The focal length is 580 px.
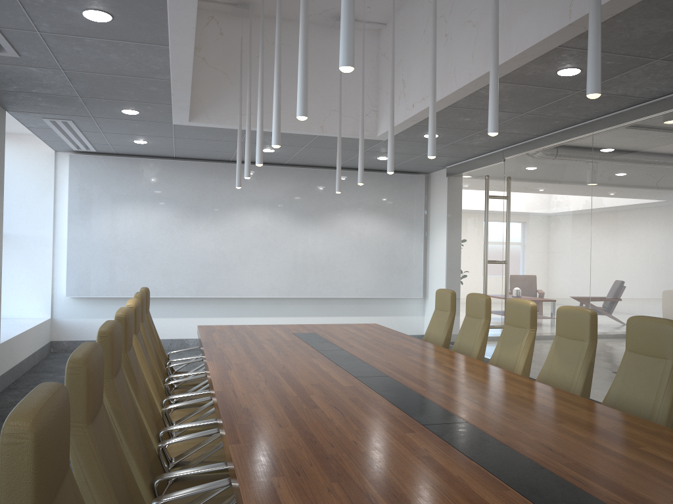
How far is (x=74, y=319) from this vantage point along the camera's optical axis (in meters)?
10.2

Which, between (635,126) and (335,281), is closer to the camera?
(635,126)

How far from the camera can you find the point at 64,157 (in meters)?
10.2

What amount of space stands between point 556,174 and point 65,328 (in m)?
8.39

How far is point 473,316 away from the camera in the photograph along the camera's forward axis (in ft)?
20.6

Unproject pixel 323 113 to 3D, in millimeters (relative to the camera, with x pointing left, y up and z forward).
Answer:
(178, 1923, 8101)

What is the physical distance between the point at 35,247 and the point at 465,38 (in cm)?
799

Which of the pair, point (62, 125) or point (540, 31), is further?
point (62, 125)

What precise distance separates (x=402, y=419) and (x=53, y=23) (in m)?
3.87

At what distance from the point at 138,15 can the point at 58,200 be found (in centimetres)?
686

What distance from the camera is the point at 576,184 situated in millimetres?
7414

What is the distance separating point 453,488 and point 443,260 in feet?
29.9

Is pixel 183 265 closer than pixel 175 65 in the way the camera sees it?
No

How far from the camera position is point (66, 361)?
9347 mm

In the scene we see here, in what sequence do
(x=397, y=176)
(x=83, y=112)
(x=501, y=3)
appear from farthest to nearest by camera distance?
(x=397, y=176), (x=83, y=112), (x=501, y=3)

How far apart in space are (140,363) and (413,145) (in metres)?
5.82

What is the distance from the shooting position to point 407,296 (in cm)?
1163

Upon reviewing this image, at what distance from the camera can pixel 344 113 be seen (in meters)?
8.18

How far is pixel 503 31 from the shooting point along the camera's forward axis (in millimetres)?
5076

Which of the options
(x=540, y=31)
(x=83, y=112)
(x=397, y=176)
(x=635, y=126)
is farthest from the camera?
(x=397, y=176)

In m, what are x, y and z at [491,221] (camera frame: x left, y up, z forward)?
(-2.50, 0.49, 9.39)

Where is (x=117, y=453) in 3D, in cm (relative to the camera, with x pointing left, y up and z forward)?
(92, -84, 244)

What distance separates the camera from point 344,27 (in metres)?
2.64
